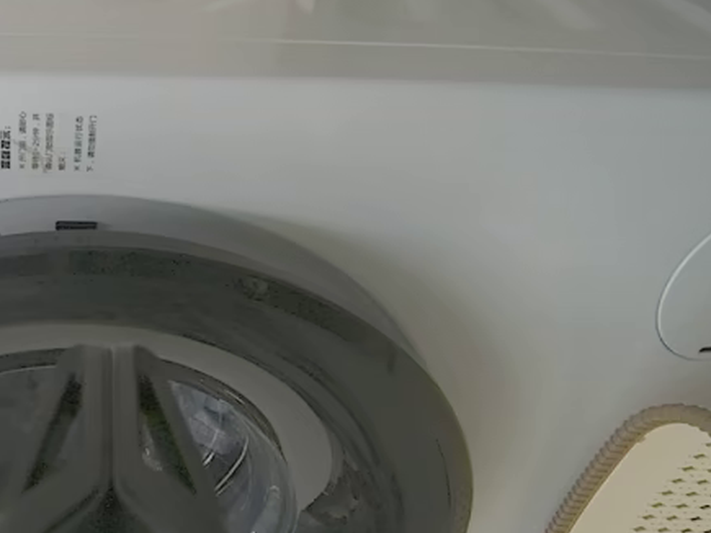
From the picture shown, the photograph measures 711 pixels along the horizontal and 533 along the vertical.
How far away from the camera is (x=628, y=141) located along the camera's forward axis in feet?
1.412

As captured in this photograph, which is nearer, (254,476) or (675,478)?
(254,476)

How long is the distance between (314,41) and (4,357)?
22.2cm

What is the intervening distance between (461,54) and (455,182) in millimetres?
63

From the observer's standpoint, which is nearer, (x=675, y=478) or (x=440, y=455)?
(x=440, y=455)

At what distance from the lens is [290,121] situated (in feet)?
1.229

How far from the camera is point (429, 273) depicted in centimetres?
44.5

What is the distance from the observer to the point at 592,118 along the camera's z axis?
16.45 inches

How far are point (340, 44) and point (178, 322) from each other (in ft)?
0.524

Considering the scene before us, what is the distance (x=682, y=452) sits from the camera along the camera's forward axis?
52.3 cm

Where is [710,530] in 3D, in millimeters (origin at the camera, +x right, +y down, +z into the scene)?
(206, 160, 579)

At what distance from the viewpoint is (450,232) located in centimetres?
43.3

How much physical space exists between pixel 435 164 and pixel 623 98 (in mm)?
86

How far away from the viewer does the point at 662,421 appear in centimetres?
50.0

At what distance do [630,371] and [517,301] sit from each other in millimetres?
93

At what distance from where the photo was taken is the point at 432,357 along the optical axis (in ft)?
1.576

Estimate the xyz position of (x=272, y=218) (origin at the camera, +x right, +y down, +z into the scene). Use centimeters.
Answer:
(-3.9, -2.3, 40.0)

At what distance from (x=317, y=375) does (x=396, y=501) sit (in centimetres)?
10.6

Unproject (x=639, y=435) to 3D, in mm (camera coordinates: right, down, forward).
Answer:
(149, 93, 515)

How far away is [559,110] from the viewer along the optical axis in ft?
1.347
